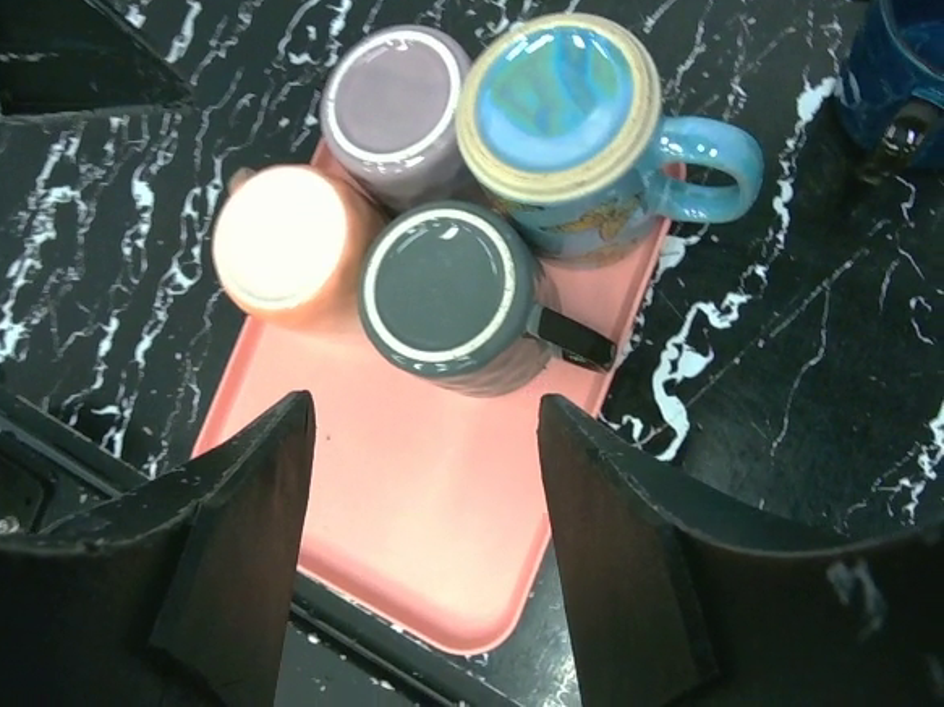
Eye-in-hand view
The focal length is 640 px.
The dark blue mug lands on which side, right or left, if the image is flipped top-to-bottom?
Options: right | left
Answer: right
Reading the photo right to left like a line of Arabic text, do you come to the dark blue mug after or before the photo's centre?
Options: after | before
Answer: before
